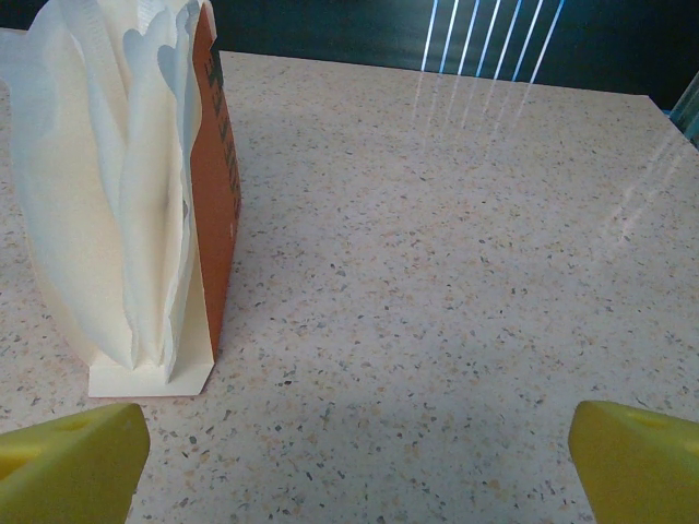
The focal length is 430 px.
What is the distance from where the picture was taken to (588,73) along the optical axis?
1.392 feet

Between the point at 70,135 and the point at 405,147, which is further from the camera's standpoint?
the point at 405,147

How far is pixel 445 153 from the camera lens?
325mm

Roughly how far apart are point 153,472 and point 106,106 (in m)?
0.131

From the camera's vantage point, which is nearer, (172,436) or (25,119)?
(25,119)

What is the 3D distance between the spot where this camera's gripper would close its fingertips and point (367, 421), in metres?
0.090

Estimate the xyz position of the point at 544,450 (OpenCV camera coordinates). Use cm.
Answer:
(8.0, 7.6, 17.6)

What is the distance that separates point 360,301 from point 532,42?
34.0 cm

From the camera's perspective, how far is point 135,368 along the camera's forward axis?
6.95 inches

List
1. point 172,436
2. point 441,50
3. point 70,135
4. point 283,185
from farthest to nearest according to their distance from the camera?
point 441,50 > point 283,185 > point 172,436 > point 70,135

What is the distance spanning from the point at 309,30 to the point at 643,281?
1.163ft

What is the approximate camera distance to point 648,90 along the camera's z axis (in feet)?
1.420

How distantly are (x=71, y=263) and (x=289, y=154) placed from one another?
18.5 cm

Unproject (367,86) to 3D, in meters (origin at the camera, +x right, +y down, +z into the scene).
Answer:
(0.015, -0.165, 0.391)

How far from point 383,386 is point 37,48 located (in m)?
0.183

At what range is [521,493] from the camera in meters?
0.163

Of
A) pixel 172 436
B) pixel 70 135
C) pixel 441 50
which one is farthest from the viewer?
pixel 441 50

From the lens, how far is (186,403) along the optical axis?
177mm

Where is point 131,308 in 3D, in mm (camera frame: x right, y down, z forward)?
(-80, 15, 156)

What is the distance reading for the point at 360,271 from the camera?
235mm

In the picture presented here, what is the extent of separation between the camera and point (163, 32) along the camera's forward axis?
0.513ft

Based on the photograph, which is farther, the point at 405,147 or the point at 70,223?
the point at 405,147

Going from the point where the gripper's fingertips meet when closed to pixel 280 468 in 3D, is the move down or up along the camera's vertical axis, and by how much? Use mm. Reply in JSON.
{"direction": "down", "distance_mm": 43}

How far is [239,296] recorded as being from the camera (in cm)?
21.7

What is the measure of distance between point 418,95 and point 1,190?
32.2cm

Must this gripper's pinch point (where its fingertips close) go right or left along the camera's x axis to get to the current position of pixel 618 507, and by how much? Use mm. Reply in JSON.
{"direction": "right", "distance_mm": 48}

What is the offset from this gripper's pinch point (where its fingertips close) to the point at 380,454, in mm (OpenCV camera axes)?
(10, 40, 76)
